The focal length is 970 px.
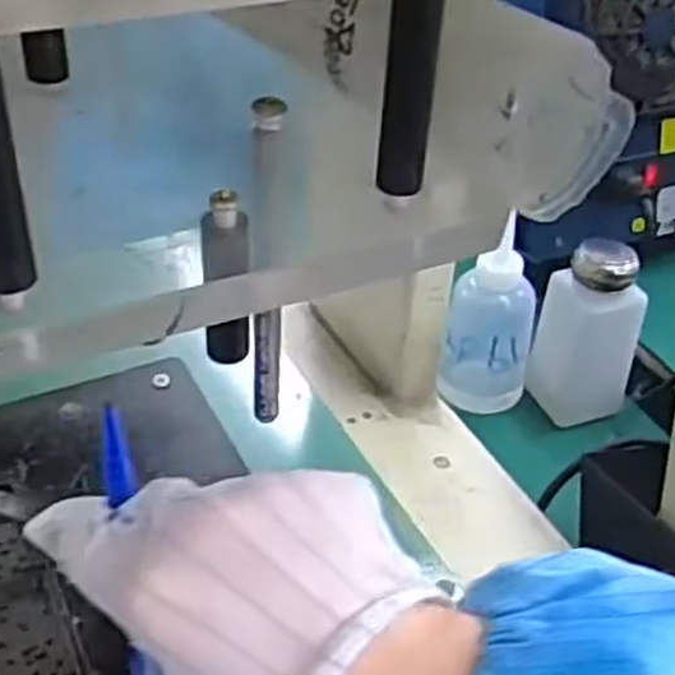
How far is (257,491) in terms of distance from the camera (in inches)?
10.75

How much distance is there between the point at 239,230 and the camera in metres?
0.21

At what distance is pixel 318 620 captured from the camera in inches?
10.26

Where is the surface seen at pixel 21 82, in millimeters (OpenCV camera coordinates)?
(-77, -62, 243)

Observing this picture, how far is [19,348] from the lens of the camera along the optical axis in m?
0.18

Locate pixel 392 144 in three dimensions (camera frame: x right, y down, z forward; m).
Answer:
(0.012, -0.041, 0.206)

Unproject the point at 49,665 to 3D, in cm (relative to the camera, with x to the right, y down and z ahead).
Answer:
(-9.5, 10.8, 31.9)

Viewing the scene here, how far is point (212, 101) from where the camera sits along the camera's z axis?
25.8cm

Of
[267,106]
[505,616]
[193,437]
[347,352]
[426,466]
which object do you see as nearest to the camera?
[267,106]

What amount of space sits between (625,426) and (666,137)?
206 millimetres

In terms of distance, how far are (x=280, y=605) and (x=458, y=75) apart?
0.14m

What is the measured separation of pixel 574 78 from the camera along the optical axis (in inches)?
7.99

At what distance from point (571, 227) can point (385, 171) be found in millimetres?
496

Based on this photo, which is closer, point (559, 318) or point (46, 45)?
point (46, 45)

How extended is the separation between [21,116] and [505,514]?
33.2 cm

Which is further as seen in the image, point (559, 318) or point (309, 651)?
point (559, 318)

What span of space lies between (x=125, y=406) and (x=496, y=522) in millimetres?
202

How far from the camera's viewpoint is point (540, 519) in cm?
49.1

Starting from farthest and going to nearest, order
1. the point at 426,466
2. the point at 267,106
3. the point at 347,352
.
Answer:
the point at 347,352 → the point at 426,466 → the point at 267,106

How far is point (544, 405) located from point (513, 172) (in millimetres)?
471

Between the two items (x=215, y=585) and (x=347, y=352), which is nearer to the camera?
(x=215, y=585)

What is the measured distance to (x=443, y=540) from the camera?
0.49 m

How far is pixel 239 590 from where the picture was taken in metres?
0.26
